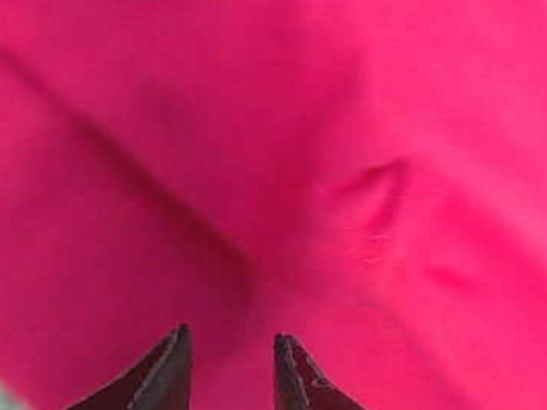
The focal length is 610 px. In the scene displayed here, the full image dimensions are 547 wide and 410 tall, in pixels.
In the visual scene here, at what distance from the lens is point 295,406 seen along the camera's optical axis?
0.307ft

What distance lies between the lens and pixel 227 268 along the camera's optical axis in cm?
17.8

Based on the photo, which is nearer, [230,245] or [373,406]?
[230,245]

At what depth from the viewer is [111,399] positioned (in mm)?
94

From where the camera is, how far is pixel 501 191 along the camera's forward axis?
0.210 meters

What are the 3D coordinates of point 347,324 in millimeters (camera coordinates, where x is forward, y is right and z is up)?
(196, 24, -39)

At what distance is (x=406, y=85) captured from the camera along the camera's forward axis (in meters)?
0.191

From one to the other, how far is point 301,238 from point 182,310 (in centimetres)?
4.2

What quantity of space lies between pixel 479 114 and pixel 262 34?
81 mm

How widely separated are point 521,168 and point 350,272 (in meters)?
0.074

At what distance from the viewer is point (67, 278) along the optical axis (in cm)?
15.6

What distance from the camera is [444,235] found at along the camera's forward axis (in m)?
0.204

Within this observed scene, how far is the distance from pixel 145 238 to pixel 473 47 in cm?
12.0

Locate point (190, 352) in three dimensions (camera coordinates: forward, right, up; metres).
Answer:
(0.138, -0.020, -0.035)

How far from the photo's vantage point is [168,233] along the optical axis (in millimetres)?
169

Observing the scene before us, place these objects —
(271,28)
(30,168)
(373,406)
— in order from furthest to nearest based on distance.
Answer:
(373,406) > (271,28) > (30,168)

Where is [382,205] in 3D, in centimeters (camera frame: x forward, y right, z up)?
(19.2, 3.4, -0.1)

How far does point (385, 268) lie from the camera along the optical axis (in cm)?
19.5

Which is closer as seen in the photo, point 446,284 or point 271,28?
point 271,28

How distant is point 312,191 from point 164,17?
6.3 cm

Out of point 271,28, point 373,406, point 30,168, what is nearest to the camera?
point 30,168

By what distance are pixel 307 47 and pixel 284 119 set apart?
21 mm

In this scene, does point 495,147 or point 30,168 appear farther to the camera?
point 495,147
